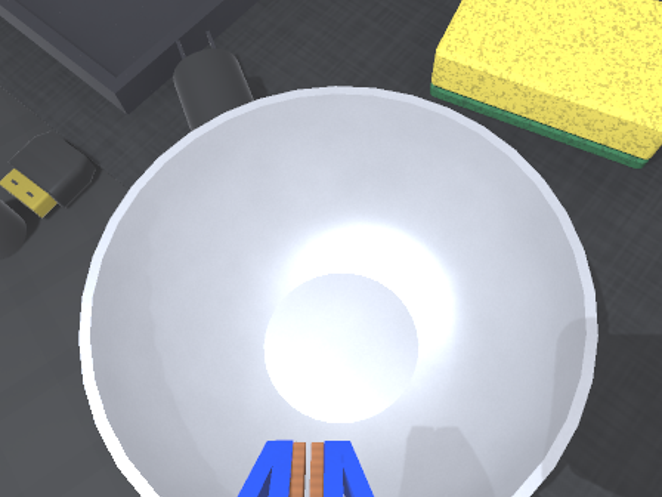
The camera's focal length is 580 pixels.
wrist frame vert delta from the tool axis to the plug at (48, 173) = 0.5 inches up.
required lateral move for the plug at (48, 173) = Left.
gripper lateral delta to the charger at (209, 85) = 1.6 inches left.
